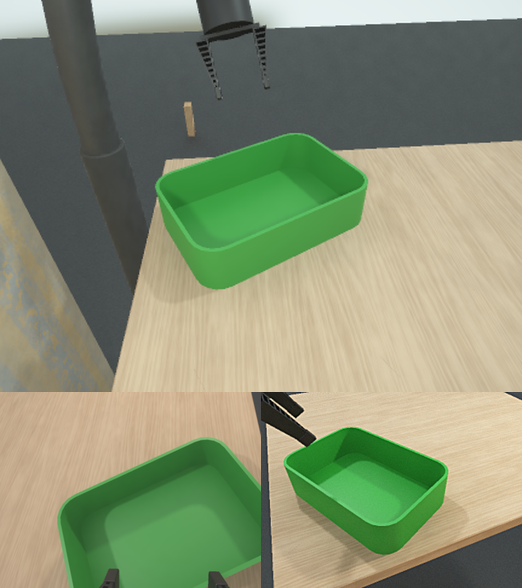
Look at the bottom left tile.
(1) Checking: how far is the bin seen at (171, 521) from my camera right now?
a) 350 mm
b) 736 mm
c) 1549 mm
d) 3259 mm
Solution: a
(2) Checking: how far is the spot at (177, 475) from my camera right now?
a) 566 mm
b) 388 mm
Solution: b
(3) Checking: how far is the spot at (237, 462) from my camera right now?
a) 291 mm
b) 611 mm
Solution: a
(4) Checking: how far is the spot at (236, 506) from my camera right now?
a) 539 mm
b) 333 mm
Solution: b
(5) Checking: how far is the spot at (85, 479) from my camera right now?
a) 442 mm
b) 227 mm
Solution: a
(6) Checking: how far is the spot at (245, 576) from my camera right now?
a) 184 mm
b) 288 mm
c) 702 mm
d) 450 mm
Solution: b
